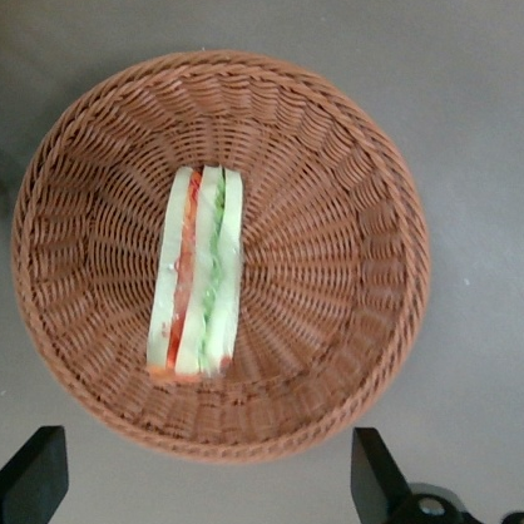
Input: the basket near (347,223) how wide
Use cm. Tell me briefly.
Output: About 29.3 centimeters, judging by the image.
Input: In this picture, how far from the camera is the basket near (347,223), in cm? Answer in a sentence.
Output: It's about 36.7 centimeters away.
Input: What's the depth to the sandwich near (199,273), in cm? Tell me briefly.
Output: Close to 30.5 centimeters.
